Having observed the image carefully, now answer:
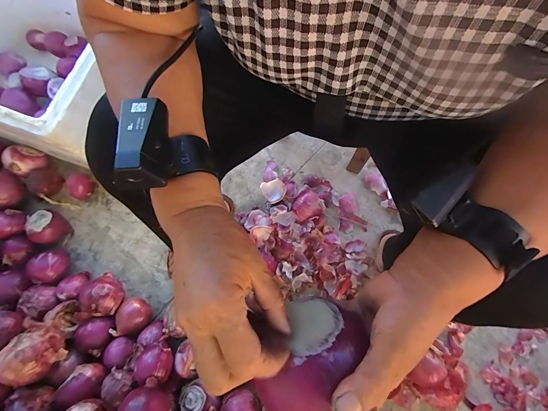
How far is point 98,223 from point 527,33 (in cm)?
90.1

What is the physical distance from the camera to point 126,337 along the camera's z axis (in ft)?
2.043

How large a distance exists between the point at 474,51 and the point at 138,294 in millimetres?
788

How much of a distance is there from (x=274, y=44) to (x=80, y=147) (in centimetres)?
57.6

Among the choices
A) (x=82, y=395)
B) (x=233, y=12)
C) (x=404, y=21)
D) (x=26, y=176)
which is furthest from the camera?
(x=26, y=176)

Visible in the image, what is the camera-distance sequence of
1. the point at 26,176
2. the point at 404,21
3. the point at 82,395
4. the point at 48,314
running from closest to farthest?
the point at 404,21 < the point at 82,395 < the point at 48,314 < the point at 26,176

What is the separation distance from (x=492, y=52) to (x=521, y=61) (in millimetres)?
18

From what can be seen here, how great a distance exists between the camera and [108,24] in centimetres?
23.6

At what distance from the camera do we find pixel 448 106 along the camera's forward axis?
0.230 m

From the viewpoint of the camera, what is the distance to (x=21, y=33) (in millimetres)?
852

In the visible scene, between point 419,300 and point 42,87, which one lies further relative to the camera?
point 42,87

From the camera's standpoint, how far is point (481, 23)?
0.173m

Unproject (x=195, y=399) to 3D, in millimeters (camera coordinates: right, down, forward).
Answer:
(-165, 411, 562)

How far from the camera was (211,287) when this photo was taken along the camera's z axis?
170 millimetres

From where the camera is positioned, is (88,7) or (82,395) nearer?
(88,7)

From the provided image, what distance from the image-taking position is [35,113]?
78.1 cm

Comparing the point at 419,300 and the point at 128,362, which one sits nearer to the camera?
the point at 419,300

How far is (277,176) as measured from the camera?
772 mm

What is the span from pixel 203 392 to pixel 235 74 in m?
0.622

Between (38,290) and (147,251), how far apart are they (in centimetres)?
25.2

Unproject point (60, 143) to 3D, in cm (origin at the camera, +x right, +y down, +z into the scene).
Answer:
(-45.4, -13.3, 56.5)

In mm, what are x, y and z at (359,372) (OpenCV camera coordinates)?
(58, 114, 182)

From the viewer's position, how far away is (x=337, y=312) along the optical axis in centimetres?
22.5
